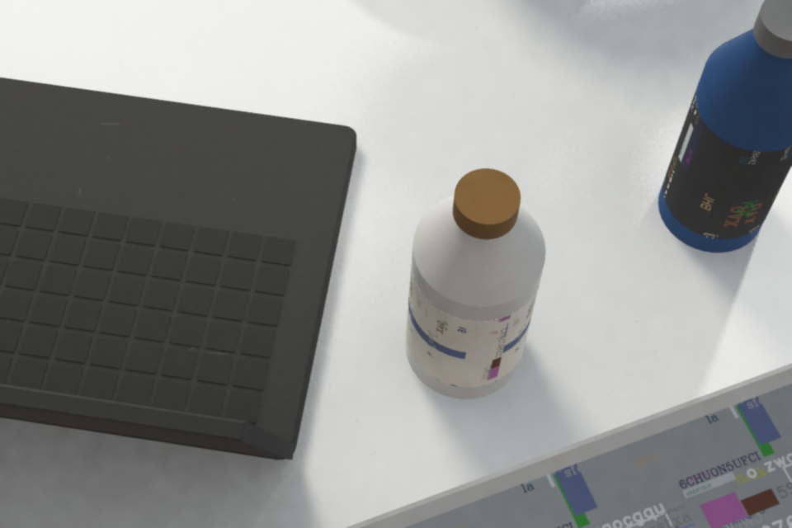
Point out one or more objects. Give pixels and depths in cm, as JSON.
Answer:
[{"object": "bottle", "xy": [473, 287], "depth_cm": 63.3}]

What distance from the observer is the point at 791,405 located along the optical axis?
4.696 feet

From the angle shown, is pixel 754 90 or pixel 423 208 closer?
pixel 754 90

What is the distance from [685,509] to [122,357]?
80.7 cm

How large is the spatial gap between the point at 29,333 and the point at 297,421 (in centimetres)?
15.1

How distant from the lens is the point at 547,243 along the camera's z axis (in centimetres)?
77.7

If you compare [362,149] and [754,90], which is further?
[362,149]

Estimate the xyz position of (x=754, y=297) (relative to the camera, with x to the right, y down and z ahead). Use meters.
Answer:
(0.200, 0.019, 0.764)

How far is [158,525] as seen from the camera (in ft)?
2.257

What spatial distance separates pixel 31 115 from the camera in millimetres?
797

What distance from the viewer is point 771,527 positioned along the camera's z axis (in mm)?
1364

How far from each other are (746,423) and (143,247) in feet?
2.792

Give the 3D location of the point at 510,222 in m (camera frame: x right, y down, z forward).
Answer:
(0.051, -0.019, 0.613)

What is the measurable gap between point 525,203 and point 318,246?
0.125 m

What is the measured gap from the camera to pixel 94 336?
0.727 meters

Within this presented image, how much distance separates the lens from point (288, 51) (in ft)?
2.760

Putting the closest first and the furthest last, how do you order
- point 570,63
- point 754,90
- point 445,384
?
point 754,90 < point 445,384 < point 570,63

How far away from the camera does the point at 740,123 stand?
0.677m
